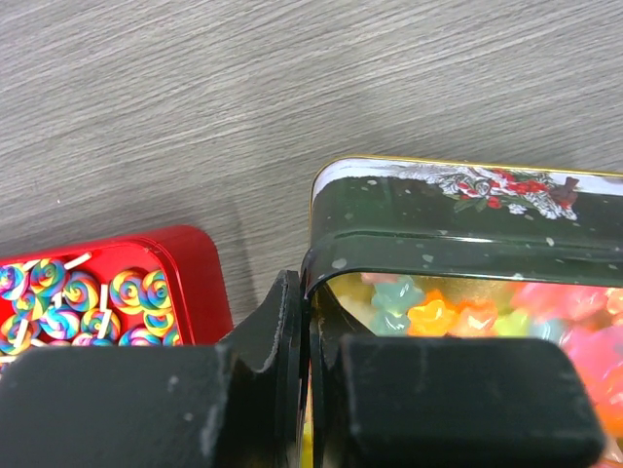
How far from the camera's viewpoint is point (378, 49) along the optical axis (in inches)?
8.17

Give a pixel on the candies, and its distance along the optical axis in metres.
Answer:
[438,312], 0.169 metres

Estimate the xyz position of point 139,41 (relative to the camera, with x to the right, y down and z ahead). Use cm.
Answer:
(-10.1, -11.4, 22.1)

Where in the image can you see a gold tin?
(458, 209)

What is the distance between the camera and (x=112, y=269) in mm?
235

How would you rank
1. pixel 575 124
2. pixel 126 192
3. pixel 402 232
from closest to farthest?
pixel 402 232 → pixel 575 124 → pixel 126 192

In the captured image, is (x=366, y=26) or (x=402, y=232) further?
(x=366, y=26)

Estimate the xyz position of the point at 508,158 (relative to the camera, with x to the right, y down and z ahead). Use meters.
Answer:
(0.107, -0.042, 0.207)

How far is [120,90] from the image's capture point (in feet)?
0.742

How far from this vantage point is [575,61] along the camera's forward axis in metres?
0.197

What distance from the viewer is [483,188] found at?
0.436ft

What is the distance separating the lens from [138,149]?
22.9 centimetres

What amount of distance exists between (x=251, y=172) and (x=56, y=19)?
0.148 meters

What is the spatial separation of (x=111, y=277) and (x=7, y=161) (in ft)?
0.329

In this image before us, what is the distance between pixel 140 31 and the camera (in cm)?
22.1

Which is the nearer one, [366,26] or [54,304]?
[366,26]

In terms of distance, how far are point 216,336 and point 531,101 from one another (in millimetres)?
212

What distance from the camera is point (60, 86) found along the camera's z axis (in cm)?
23.0

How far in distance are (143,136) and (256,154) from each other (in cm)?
7.0
